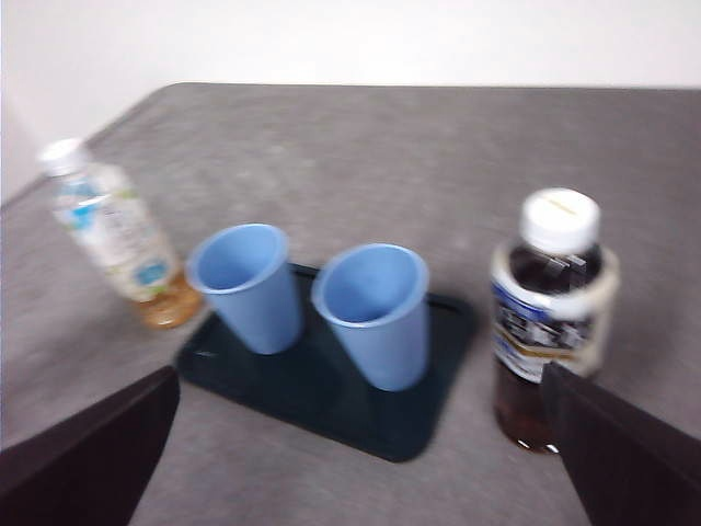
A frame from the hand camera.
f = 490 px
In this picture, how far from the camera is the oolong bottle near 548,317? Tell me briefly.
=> Relative to the camera, the oolong bottle near 548,317 sits at a depth of 25.5 centimeters.
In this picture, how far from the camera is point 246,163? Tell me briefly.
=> Relative to the camera, point 246,163 sits at a depth of 72.9 centimeters.
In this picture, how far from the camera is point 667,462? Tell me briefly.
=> Relative to the camera, point 667,462 sits at a depth of 7.8 centimeters.
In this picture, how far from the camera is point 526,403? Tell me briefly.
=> Relative to the camera, point 526,403 sits at a depth of 32.4 centimeters.
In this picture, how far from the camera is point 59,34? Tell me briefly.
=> Relative to the camera, point 59,34 sits at a depth of 103.6 centimeters.
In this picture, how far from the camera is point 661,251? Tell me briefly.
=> Relative to the camera, point 661,251 sits at a depth of 45.4 centimeters.
